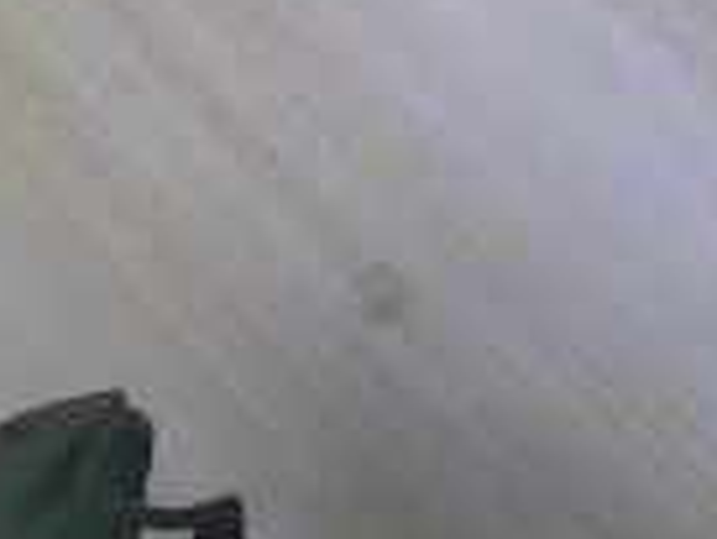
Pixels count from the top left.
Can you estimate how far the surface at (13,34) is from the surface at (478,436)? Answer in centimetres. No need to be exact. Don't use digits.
Eight centimetres.
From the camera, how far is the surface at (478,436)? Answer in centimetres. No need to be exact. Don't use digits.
Eleven centimetres.
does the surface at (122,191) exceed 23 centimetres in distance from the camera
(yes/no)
No.
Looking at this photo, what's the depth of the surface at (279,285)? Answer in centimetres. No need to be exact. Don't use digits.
Thirteen centimetres.
